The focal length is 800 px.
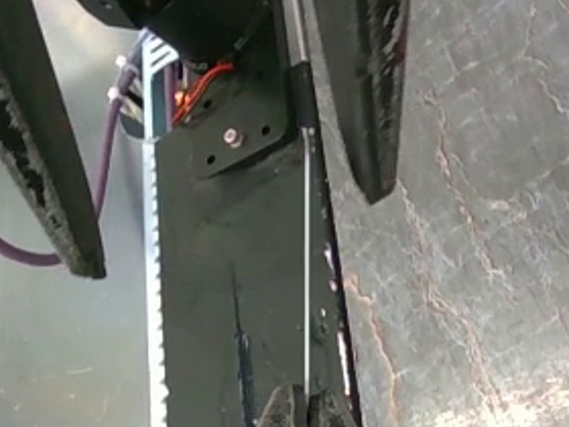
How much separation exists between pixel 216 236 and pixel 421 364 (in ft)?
0.504

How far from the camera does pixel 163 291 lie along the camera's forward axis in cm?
46.3

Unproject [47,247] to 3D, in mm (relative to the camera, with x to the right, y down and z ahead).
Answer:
(-161, 24, 552)

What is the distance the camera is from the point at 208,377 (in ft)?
1.373

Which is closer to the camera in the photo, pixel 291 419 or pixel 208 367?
pixel 291 419

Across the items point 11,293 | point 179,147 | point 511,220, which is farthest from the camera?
point 11,293

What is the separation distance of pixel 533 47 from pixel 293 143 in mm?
137

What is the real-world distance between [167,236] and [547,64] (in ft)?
0.765

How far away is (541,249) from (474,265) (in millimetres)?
31

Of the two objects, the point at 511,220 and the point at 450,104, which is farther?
the point at 450,104

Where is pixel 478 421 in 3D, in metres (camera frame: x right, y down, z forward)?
(0.081, 0.087, 0.322)

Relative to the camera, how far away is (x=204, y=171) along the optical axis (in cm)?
47.4

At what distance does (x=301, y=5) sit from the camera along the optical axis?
0.496m

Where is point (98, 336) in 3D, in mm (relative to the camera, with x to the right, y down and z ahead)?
(-113, 75, 485)

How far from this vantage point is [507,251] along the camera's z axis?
345 mm

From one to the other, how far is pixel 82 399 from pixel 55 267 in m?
0.105

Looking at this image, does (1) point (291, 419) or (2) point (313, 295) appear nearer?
(1) point (291, 419)

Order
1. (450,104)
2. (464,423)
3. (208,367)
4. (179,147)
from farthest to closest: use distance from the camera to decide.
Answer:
(179,147) → (208,367) → (450,104) → (464,423)

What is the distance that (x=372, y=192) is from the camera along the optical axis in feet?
0.443

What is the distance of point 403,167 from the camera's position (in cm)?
39.7

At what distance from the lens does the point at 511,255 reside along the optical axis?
0.343m

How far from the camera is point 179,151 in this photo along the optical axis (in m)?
0.501

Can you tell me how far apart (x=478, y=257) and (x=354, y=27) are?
9.89 inches
